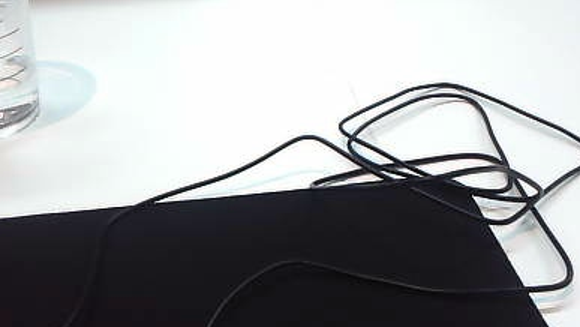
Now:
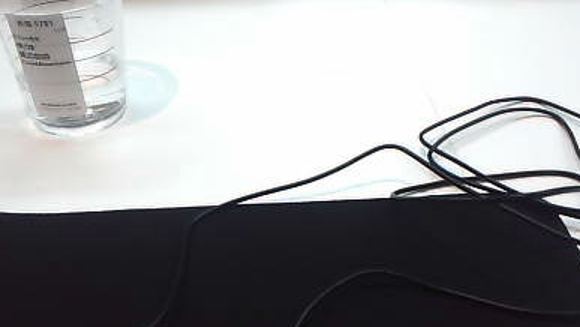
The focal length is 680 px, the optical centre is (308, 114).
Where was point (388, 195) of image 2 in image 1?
[307, 186]
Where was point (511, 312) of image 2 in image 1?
[424, 294]
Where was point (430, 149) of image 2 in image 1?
[350, 138]
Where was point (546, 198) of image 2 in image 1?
[460, 180]
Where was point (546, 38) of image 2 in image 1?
[464, 25]
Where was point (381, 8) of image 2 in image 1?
[304, 0]
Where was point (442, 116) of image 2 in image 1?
[362, 105]
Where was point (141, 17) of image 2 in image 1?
[58, 16]
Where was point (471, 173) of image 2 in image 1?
[389, 160]
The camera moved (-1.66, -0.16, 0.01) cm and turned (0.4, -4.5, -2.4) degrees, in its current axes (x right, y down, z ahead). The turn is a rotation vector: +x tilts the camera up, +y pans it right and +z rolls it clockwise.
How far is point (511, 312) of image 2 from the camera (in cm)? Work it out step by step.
Same point in image 1: (424, 294)
Lens distortion: small
With the camera's turn undone = (424, 294) rotated by (-0.4, 4.5, 2.4) degrees = (472, 308)
Shift in x = 472 - 511 = -39 px
Pixels from centre = 472 - 308 = 164 px
Depth = (focal length * move right - pixels from centre * move ahead) / shift = (680 * (-1.66) - 164 * 0.01) / (-39) = (-1128.8 - 1.64) / (-39) = -1130.44 / (-39) = 29.0 cm
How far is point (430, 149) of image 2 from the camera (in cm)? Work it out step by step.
Same point in image 1: (350, 138)
Lens distortion: small
With the camera's turn undone = (350, 138) rotated by (-0.4, 4.5, 2.4) degrees = (403, 146)
Shift in x = 403 - 430 = -27 px
Pixels from centre = 403 - 308 = 95 px
Depth = (focal length * move right - pixels from centre * move ahead) / shift = (680 * (-1.66) - 95 * 0.01) / (-27) = (-1128.8 - 0.95) / (-27) = -1129.75 / (-27) = 41.8 cm
